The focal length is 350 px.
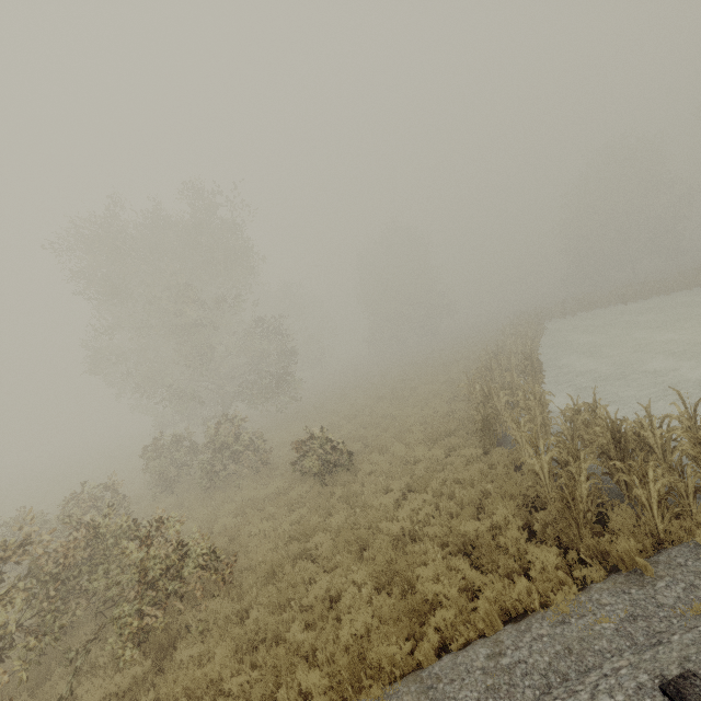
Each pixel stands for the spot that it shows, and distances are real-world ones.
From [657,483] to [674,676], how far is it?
309 cm

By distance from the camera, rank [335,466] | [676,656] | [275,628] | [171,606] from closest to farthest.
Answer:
[676,656]
[275,628]
[171,606]
[335,466]

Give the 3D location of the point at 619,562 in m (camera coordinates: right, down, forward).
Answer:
(4.11, 3.24, 5.36)

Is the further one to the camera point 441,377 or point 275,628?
point 441,377

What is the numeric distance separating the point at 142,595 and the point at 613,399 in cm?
1560

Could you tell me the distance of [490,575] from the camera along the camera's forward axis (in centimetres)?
600

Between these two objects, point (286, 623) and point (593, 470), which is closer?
point (286, 623)

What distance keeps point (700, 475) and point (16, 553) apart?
483 inches

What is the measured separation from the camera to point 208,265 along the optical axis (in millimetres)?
23406

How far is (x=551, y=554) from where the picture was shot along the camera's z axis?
5758 millimetres

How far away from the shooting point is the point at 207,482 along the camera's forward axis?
14.9m

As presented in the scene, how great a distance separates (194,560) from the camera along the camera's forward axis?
7.36 meters

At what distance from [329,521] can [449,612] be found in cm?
482

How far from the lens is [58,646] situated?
7.38 metres

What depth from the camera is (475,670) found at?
453 cm

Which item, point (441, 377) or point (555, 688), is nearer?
point (555, 688)

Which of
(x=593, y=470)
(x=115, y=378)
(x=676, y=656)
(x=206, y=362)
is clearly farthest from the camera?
(x=115, y=378)

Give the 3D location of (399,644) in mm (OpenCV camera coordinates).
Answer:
(753, 4546, 5418)

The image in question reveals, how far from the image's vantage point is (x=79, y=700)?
249 inches

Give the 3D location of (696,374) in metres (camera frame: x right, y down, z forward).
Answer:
(13.16, 0.90, 13.35)

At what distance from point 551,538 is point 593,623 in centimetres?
224

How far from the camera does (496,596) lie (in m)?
5.70
